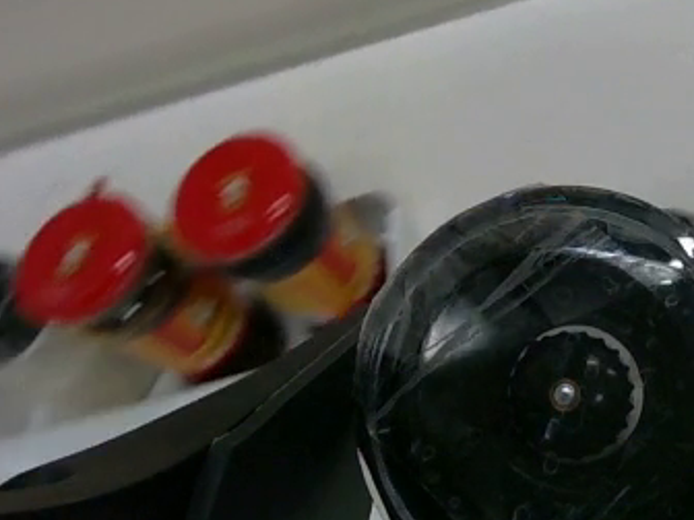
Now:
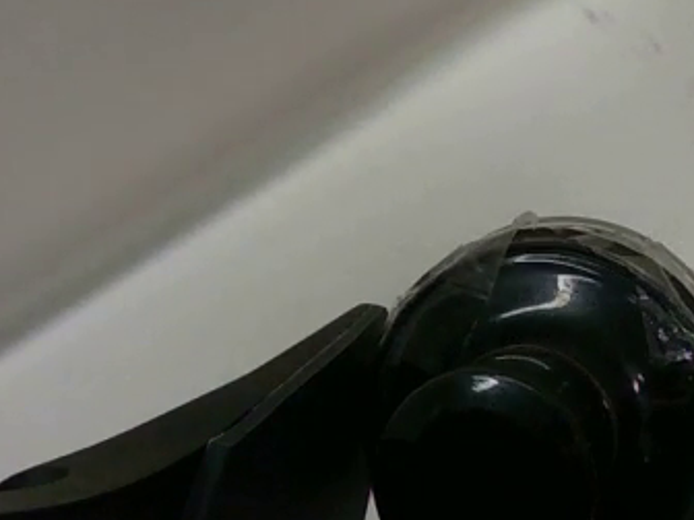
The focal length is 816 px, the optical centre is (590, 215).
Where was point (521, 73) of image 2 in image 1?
out of view
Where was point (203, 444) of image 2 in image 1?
on the gripper
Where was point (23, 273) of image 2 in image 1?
out of view
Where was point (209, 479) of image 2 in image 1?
on the gripper
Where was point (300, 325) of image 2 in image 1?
[658, 60]
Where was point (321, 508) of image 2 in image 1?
on the gripper
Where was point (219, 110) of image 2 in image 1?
out of view
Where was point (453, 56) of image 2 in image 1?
out of view
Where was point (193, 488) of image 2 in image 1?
on the gripper
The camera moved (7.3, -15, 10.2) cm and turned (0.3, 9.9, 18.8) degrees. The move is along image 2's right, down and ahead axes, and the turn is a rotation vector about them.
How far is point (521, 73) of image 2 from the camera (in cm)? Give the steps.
Same point in image 1: out of view, so can't triangulate
Estimated depth ≈ 46.5 cm
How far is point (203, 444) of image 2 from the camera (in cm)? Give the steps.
Same point in image 1: it moves with the camera, so can't triangulate
Estimated depth ≈ 8.4 cm
